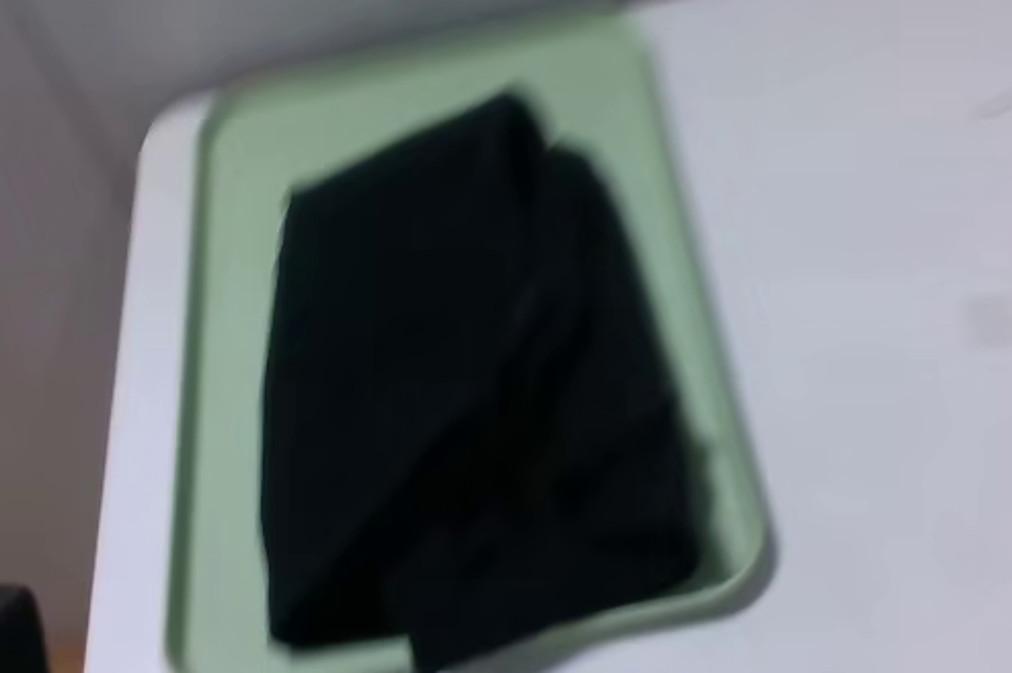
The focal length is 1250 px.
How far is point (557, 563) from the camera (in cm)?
48.4
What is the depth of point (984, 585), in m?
0.49
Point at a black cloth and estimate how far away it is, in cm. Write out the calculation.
Pixel: (475, 456)
Endpoints: (263, 448), (653, 326)
Apparent size = sqrt((653 - 263)^2 + (448 - 326)^2) = 409 px
Physical size: about 18.0 cm
Depth = focal length * physical size / apparent size = 1250 * 18.0 / 409 = 55.0 cm
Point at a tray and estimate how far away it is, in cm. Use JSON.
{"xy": [274, 132], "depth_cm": 70.8}
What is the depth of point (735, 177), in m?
0.61
